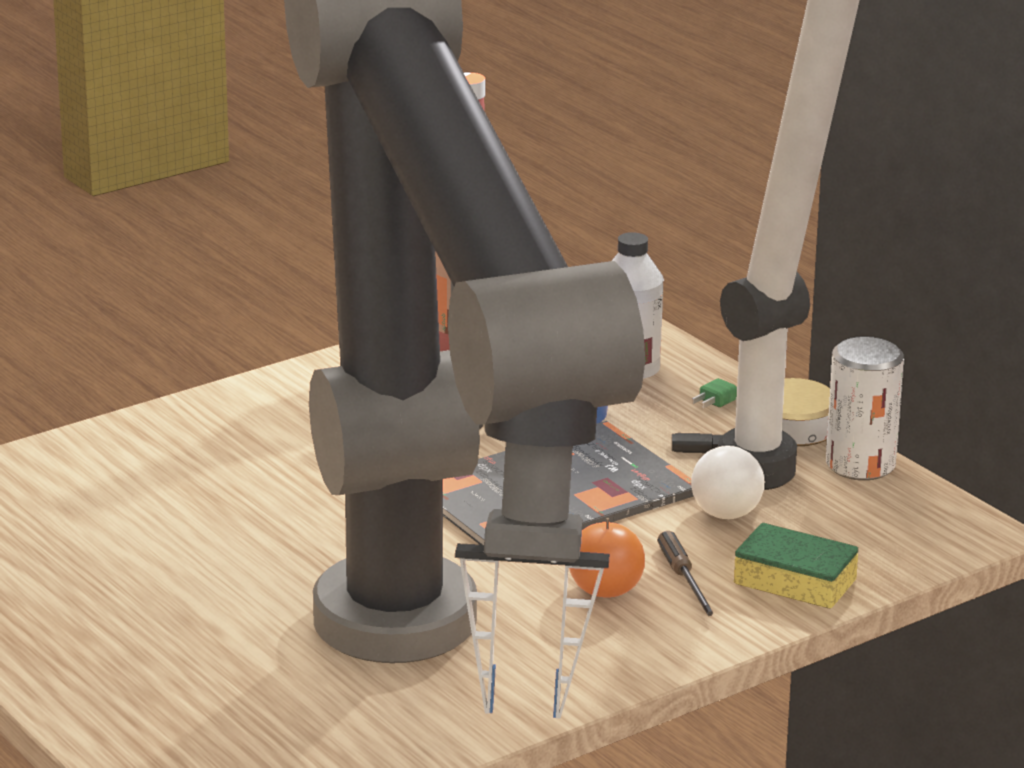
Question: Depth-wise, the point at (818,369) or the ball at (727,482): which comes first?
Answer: The ball at (727,482).

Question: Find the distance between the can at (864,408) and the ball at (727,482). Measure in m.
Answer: Around 0.16 m.

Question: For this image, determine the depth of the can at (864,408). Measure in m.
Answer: Around 2.84 m.

